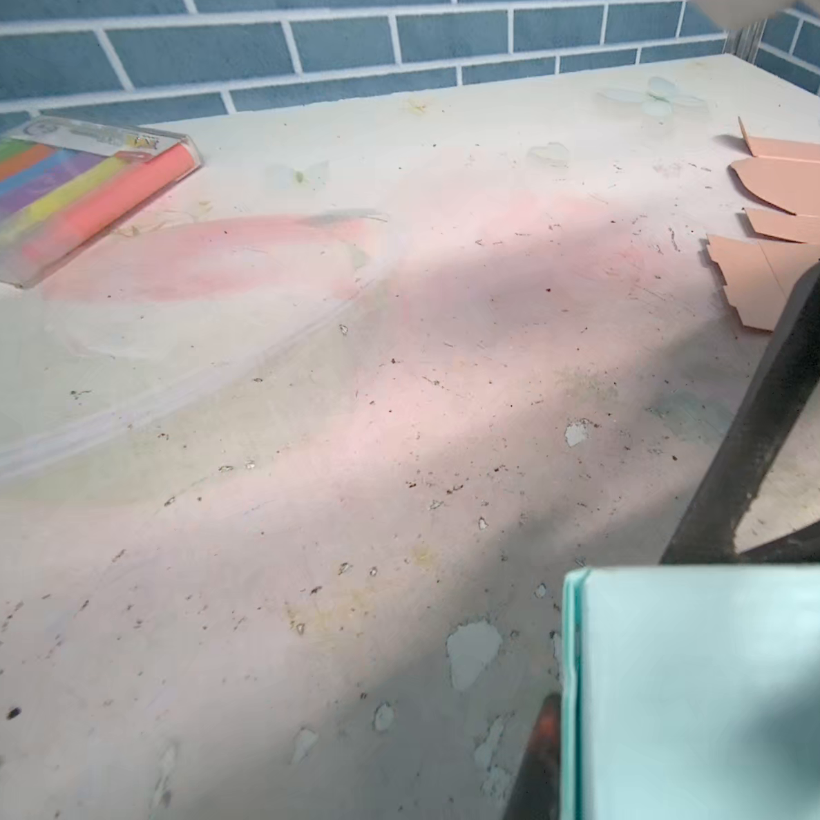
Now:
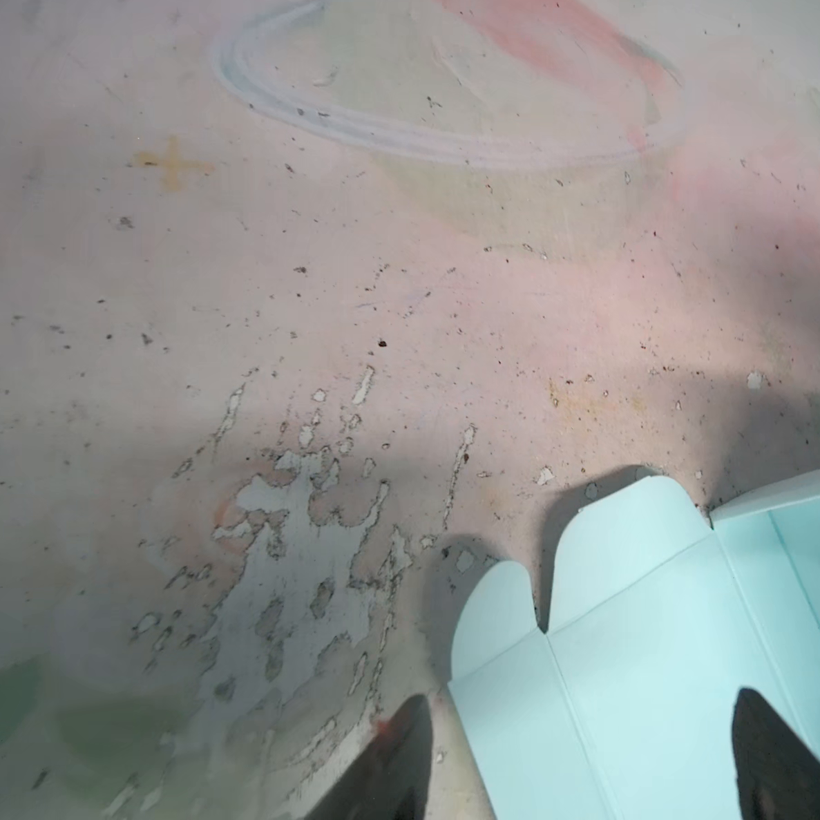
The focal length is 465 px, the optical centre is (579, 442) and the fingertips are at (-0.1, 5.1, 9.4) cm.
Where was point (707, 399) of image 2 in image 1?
[519, 493]
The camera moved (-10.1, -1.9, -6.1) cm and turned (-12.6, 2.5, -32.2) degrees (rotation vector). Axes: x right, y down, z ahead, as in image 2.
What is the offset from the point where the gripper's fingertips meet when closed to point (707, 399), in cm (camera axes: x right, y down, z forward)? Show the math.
Match in image 1: (519, 493)
Lens distortion: small
With the camera's turn undone = (519, 493) rotated by (12.6, -2.5, 32.2) degrees = (509, 349)
Disparity in x = 509 - 707 = -198 px
Pixels from centre = 509 - 579 = -70 px
Depth = (focal length × move right - pixels from centre × move ahead) / disparity = (465 × (-10.1) - (-70) × (-6.1)) / (-198) = (-4696.5 - 427) / (-198) = -5123.5 / (-198) = 25.9 cm
Right of the camera ≈ 7.1 cm
Down from the camera ≈ -2.2 cm
Offset = (right, down, depth) - fingertips = (7.1, -2.2, 25.9) - (-0.1, 5.1, 9.4) = (7.2, -7.3, 16.5) cm
Would the fingertips close on that exact spot? no
